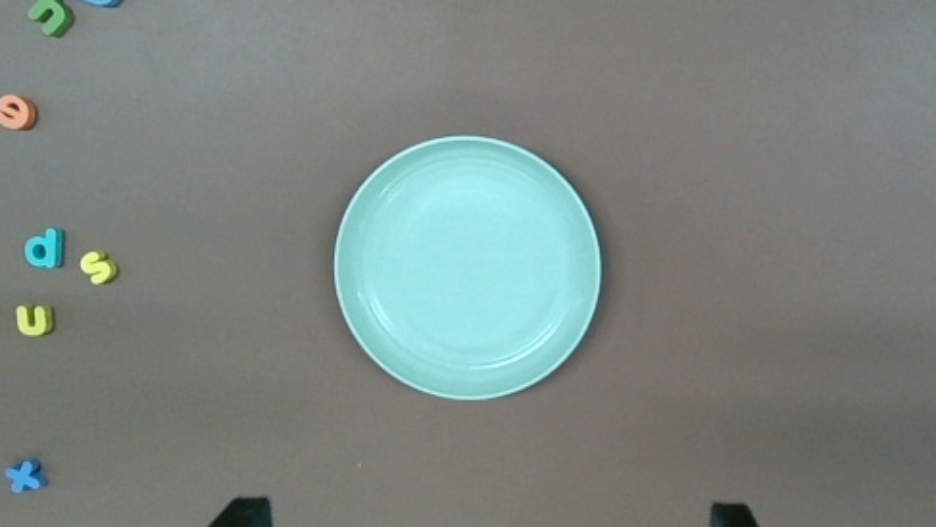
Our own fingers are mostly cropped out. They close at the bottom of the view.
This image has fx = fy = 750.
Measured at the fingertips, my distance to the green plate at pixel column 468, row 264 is 41.5 cm.
